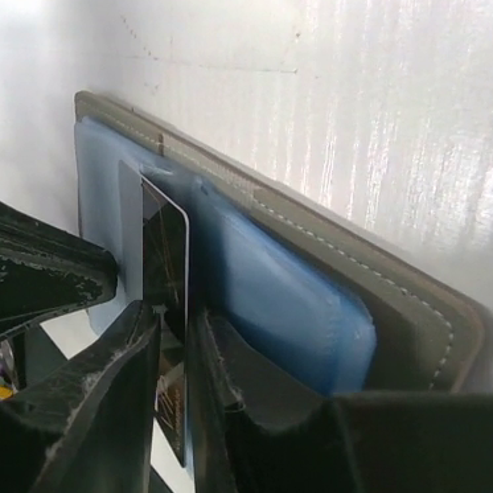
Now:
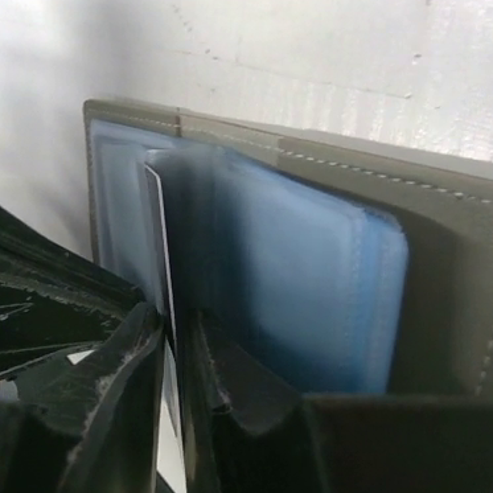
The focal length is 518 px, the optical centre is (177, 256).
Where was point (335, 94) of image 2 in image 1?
[243, 77]
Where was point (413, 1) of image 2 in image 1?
out of view
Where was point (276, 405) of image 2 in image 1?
on the gripper
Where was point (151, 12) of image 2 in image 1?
[105, 24]
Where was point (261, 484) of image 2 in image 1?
on the gripper
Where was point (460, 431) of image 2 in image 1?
on the gripper
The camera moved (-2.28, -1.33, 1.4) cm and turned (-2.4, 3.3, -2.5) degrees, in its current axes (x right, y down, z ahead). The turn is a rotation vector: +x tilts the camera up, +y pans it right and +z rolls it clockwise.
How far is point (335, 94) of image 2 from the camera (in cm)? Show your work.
Match in image 1: (243, 77)
Lens distortion: small
Corrected for the turn = (243, 77) rotated by (2.4, -3.3, 2.5) degrees = (222, 56)
Parallax in x = 222 − 335 = -113 px
Pixels from centre = 222 − 177 = 45 px
Depth = (focal length × move right − pixels from centre × move ahead) ÷ parallax = (518 × (-2.28) − 45 × 1.4) ÷ (-113) = (-1181.04 − 63) ÷ (-113) = -1244.04 ÷ (-113) = 11.0 cm
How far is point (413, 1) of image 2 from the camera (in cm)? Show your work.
Match in image 1: out of view, so can't triangulate
Estimated depth ≈ 9.3 cm
